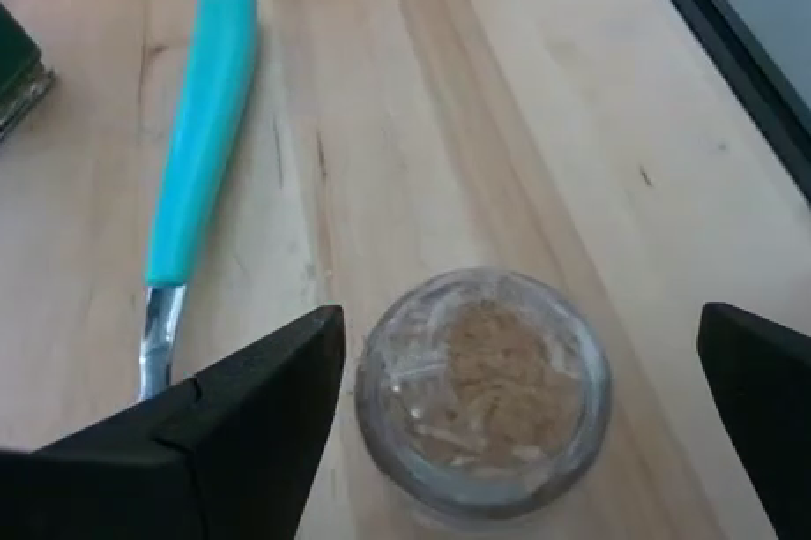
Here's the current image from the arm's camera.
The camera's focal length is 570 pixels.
Operator: Horizontally speaking, is the teal-handled spoon at pixel 201,99 right of the tool tip? Return a boolean.
Robot: false
Operator: What is the projected distance from the fingertips to the teal-handled spoon at pixel 201,99 along the approach direction?
Robot: about 7.3 centimetres
